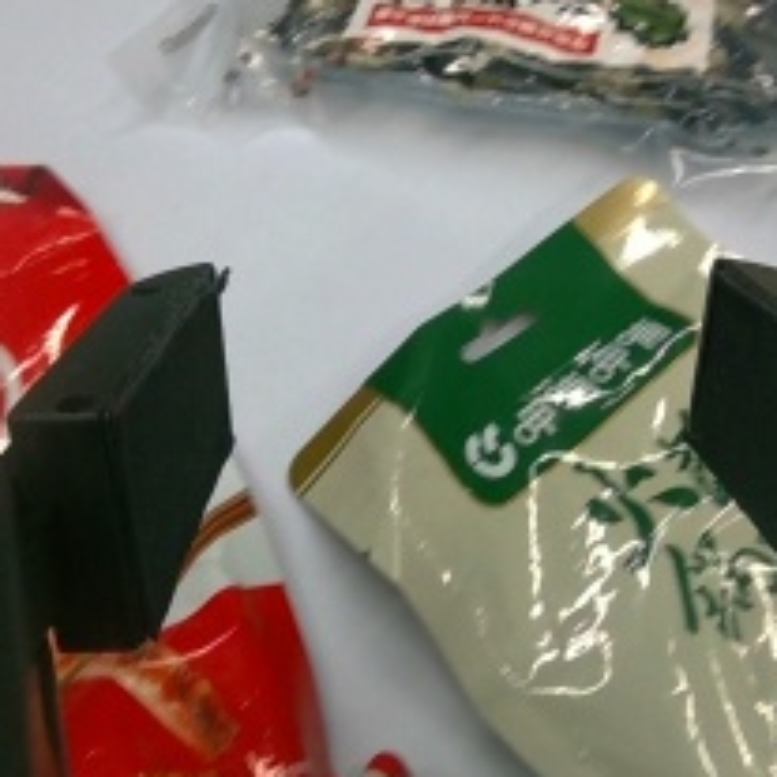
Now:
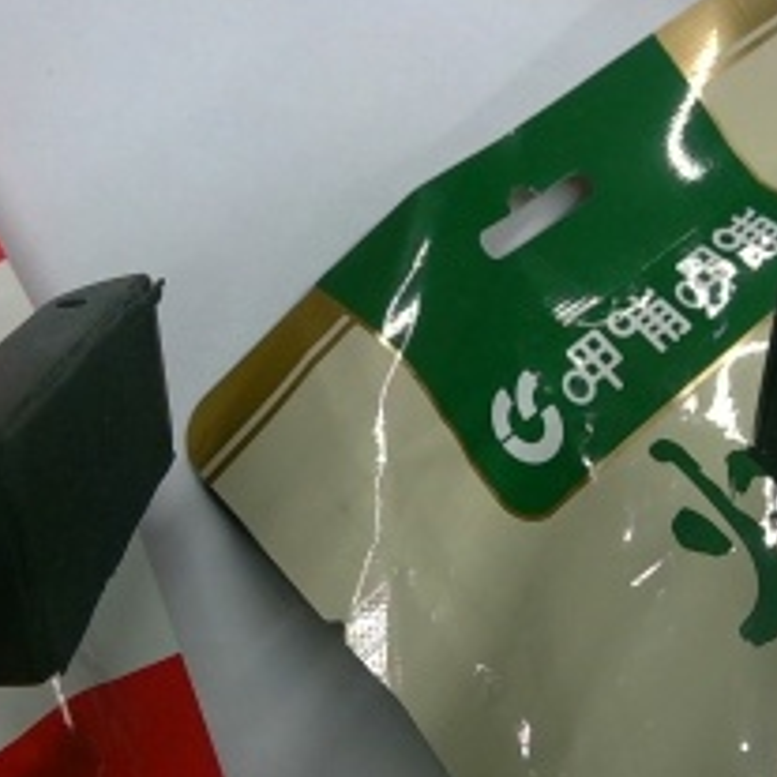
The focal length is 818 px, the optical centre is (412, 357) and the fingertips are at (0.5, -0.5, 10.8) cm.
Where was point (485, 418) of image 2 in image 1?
[461, 451]
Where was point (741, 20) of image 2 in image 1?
[635, 204]
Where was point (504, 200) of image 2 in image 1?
[477, 327]
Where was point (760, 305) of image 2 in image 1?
[647, 376]
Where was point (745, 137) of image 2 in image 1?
[640, 275]
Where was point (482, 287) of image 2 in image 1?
[462, 378]
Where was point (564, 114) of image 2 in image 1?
[516, 273]
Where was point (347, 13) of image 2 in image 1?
[384, 230]
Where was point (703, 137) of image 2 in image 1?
[611, 278]
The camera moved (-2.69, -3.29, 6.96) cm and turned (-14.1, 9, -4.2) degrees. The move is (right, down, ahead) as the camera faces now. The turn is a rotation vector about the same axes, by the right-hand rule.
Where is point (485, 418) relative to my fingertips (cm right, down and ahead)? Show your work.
Same point in image 1: (461, 451)
Lens distortion: small
Corrected for the turn = (461, 451) rotated by (14.1, -9, 4.2) degrees = (332, 247)
Shift in y = 247 - 418 = -171 px
Pixels from centre = 247 - 357 = -110 px
Depth = (focal length * move down - pixels from centre * move ahead) / shift = (818 * (-3.29) - (-110) * 6.96) / (-171) = (-2691.22 - (-765.6)) / (-171) = -1925.62 / (-171) = 11.3 cm
Right of the camera = (x - centre x) * depth / focal length = (485 - 412) * 11.3 / 818 = 1.0 cm
Down from the camera = (y - centre y) * depth / focal length = (418 - 357) * 11.3 / 818 = 0.8 cm
Offset = (right, down, depth) - fingertips = (1.0, 0.8, 11.3) - (0.5, -0.5, 10.8) = (0.5, 1.3, 0.5) cm
Between the fingers? maybe
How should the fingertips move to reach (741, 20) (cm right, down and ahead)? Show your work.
Same point in image 1: (635, 204)
Lens distortion: small
Corrected for the turn = (635, 204) rotated by (14.1, -9, 4.2) degrees = (531, 3)
Shift in x = 531 - 741 = -210 px
Pixels from centre = 531 - 412 = 119 px
Depth = (focal length * move right - pixels from centre * move ahead) / shift = (818 * (-2.69) - 119 * 6.96) / (-210) = (-2200.42 - 828.24) / (-210) = -3028.66 / (-210) = 14.4 cm
Right of the camera = (x - centre x) * depth / focal length = (741 - 412) * 14.4 / 818 = 5.8 cm
Down from the camera = (y - centre y) * depth / focal length = (20 - 357) * 14.4 / 818 = -5.9 cm
Offset = (right, down, depth) - fingertips = (5.8, -5.9, 14.4) - (0.5, -0.5, 10.8) = (5.3, -5.4, 3.6) cm
Between the fingers? no
